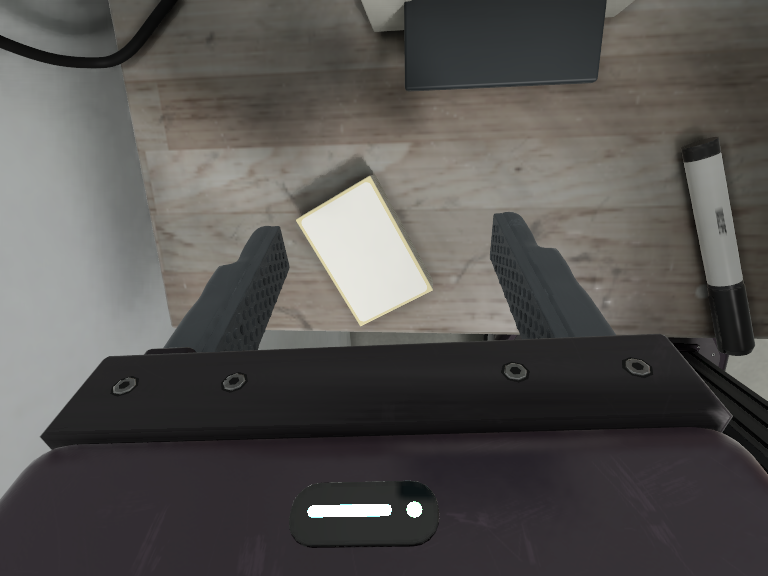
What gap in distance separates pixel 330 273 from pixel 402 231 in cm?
5.3

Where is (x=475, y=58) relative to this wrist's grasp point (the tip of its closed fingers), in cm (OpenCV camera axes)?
(4.3, -9.2, 3.1)

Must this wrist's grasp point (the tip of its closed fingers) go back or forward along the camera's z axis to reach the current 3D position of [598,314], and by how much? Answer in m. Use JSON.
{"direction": "back", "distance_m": 0.062}

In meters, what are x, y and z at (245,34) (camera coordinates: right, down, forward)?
(-0.084, -0.153, 0.243)

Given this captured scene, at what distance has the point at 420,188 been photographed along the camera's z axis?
0.849 feet

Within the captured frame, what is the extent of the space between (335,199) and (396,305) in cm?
7.6

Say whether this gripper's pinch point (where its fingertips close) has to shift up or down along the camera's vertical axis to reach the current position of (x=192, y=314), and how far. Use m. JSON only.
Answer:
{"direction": "down", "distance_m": 0.026}

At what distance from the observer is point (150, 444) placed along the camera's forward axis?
64 mm

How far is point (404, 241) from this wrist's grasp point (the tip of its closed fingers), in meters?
0.084

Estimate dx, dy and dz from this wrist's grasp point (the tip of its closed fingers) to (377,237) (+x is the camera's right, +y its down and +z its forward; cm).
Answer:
(-0.5, -1.2, 8.4)

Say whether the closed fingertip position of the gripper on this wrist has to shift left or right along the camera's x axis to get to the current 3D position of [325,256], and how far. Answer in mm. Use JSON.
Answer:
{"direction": "left", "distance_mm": 38}

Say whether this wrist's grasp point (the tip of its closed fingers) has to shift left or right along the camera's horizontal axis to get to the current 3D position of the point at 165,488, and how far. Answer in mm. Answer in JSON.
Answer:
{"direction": "left", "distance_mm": 32}

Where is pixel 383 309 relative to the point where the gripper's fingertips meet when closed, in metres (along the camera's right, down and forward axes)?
(-0.001, 0.033, 0.097)

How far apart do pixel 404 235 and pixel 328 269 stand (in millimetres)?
53

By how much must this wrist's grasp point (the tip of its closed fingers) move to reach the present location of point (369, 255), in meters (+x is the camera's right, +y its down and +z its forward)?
(-0.010, -0.001, 0.088)

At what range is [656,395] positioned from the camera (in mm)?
64

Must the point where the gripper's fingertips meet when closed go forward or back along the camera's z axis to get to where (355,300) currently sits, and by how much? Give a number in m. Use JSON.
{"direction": "forward", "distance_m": 0.097}

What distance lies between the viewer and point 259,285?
0.133 m

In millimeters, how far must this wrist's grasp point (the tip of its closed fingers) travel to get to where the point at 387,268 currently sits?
89

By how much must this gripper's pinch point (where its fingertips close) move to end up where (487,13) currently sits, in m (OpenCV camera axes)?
(0.047, -0.109, 0.025)
